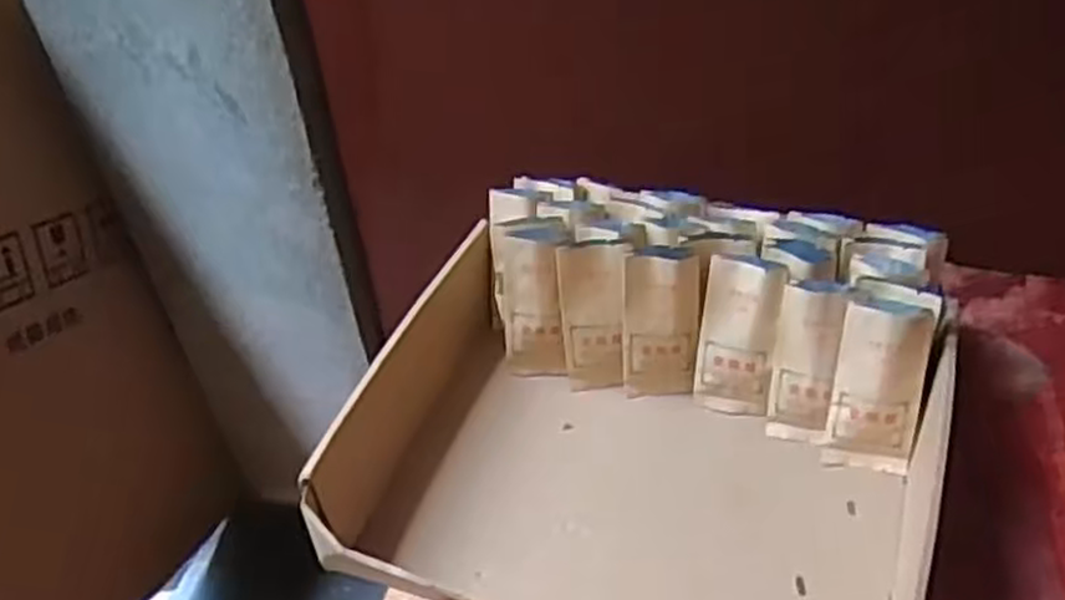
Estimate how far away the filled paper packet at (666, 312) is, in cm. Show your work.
Endpoints: (662, 245), (662, 395)
Physical size: about 10.2 cm
Size in pixels = 395 - 245 = 150 px
Focal length: about 890 px
Distance = focal length * physical size / size in pixels = 890 * 10.2 / 150 = 60.5 cm
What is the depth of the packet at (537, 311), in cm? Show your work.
Endpoints: (534, 228), (534, 376)
Physical size: about 10.5 cm
Size in pixels = 376 - 228 = 148 px
Distance = focal length * physical size / size in pixels = 890 * 10.5 / 148 = 63.1 cm
